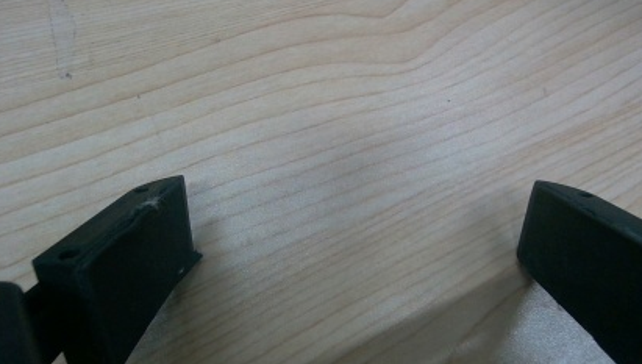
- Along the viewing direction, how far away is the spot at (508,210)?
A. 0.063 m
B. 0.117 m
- B
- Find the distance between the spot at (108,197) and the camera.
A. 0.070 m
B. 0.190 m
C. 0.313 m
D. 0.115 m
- D
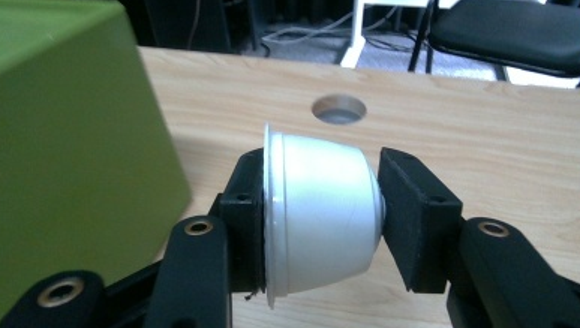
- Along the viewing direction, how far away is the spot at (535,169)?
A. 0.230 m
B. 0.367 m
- A
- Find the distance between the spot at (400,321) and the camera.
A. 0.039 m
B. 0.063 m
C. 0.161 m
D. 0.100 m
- C
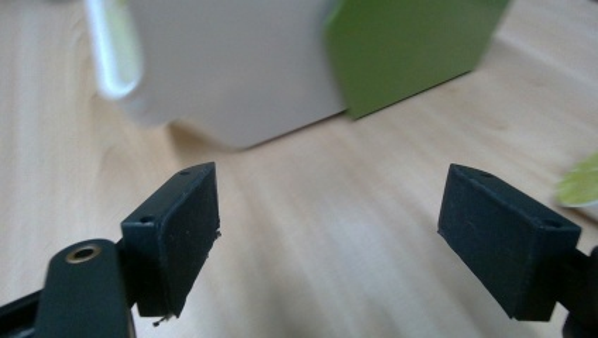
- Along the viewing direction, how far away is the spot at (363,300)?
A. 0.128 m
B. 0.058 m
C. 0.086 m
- A
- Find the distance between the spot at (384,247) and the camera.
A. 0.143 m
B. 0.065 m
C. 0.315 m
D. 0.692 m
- A
